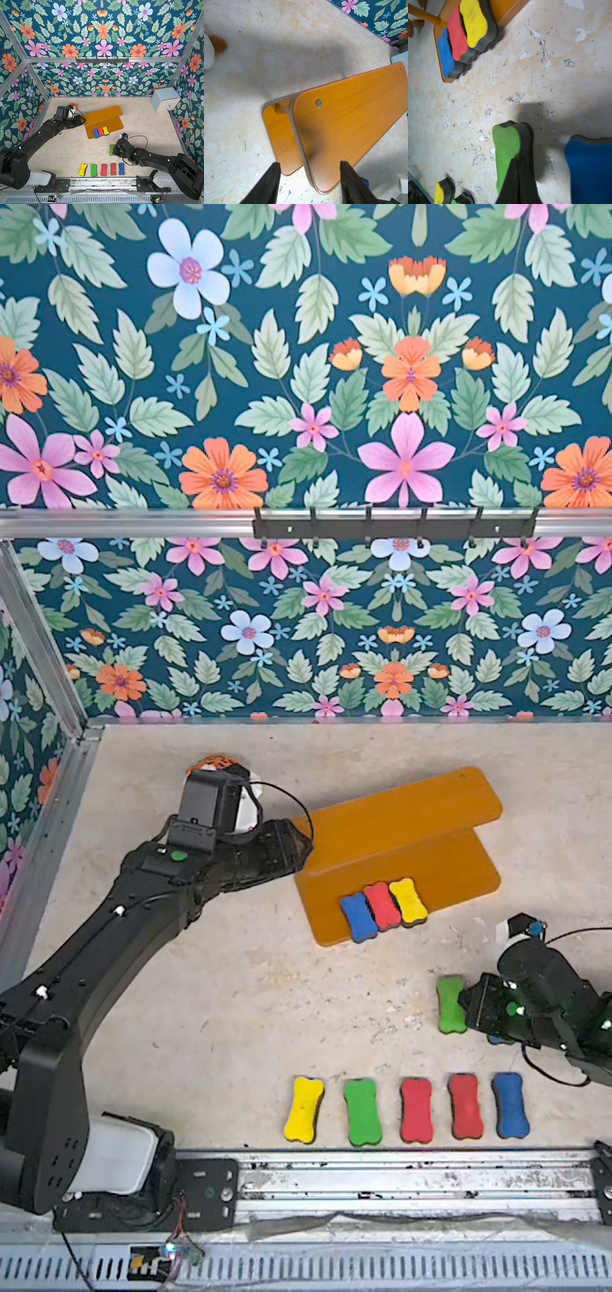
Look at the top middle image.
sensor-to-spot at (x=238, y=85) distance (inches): 8
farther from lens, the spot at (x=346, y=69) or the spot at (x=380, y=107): spot at (x=346, y=69)
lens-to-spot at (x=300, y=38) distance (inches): 12
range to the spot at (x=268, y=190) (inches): 3
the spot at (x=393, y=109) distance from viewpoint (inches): 8
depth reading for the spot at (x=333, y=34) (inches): 14
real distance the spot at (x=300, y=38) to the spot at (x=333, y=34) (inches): 5
